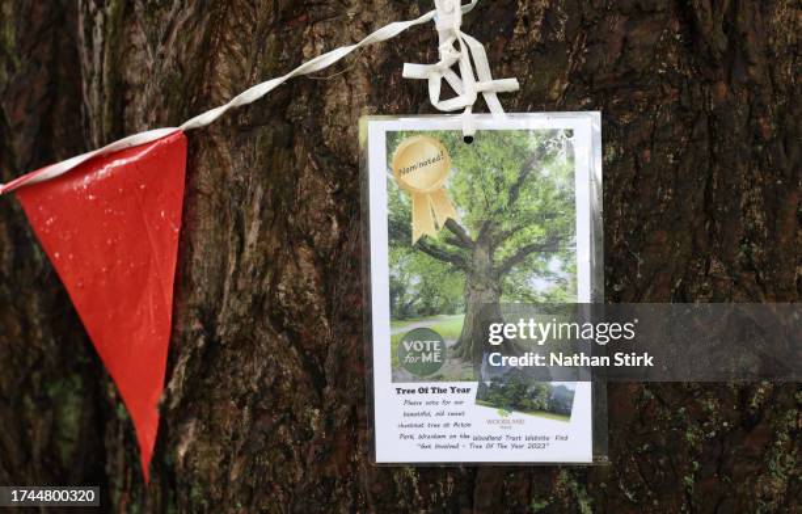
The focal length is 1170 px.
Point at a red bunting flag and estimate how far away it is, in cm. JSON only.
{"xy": [118, 262], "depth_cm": 105.1}
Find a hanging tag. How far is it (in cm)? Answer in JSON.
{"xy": [478, 286], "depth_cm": 98.7}
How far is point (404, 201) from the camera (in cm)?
98.2
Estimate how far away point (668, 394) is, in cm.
99.0
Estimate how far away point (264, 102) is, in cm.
99.4
